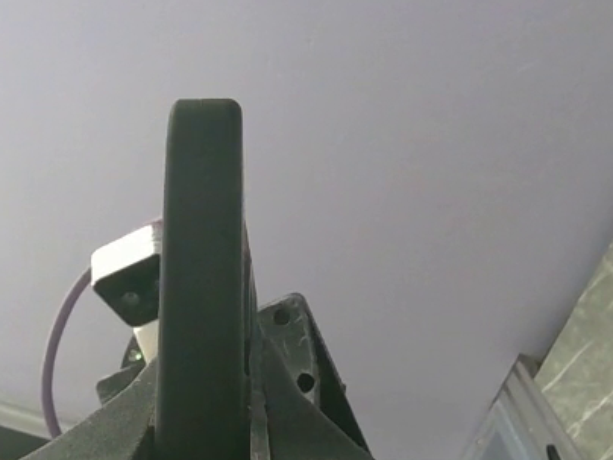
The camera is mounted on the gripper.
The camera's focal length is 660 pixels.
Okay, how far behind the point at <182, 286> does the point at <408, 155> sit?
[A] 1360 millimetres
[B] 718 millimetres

[B]

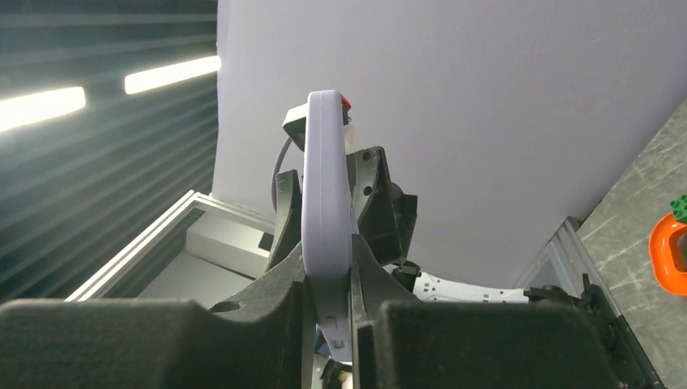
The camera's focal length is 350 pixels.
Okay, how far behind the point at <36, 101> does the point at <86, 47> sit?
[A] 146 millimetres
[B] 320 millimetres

[B]

